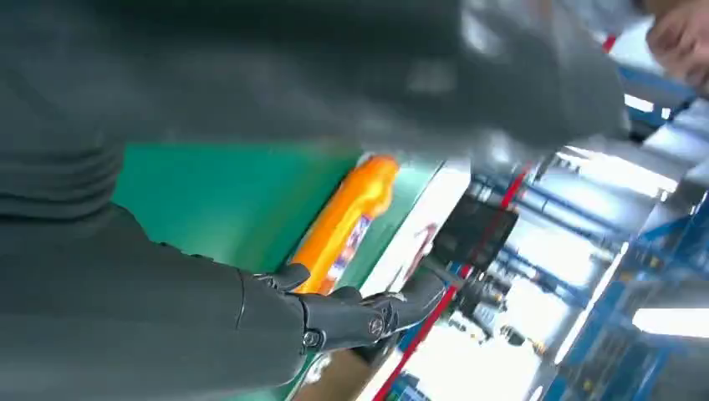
Input: Can you tell how far the spot at (316,260) is from the camera?
Output: Roughly 18.4 inches from the viewpoint.
Input: I need to know: is the spot at (283,256) over 10 inches from the camera? Write 1 for yes and 0 for no.
Output: 1
Input: At what distance from the camera does the spot at (259,266) appear?
Output: Depth: 18.2 inches.
Input: Between the spot at (283,256) and the spot at (259,266), how far is it?
Output: 1.7 inches or so.
Input: how far apart the spot at (316,260) and the spot at (323,278)
Output: 1.1 inches or so.
Input: Depth reading at the spot at (323,278)?
Output: 18.7 inches.
